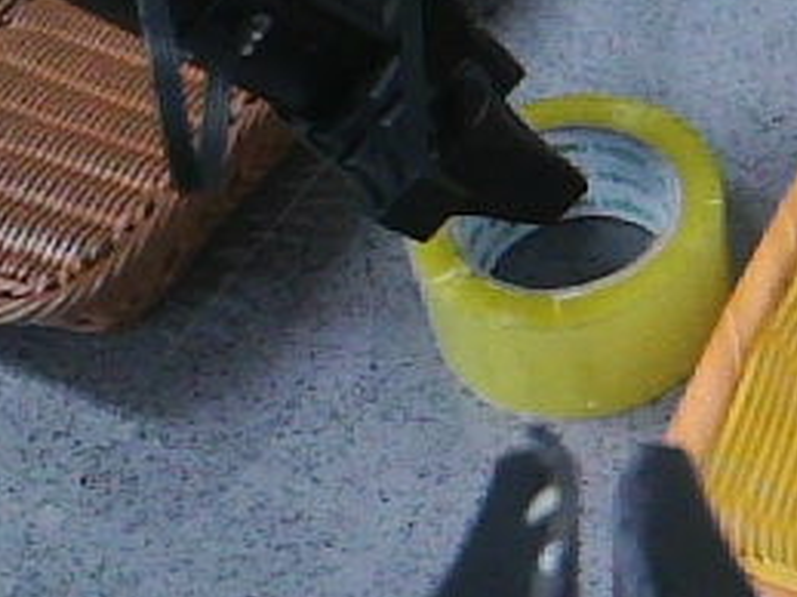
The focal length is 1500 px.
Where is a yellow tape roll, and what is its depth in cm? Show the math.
Location: (601, 346)
Opposite edges: (483, 395), (695, 130)
Size in pixels = √((695 - 483)² + (395 - 130)²) = 339 px
True size ≈ 11.8 cm
Distance from the camera = focal length × true size / size in pixels = 1500 × 11.8 / 339 = 52.2 cm
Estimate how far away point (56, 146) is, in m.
0.630
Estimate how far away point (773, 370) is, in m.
0.449
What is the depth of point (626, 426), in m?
0.505
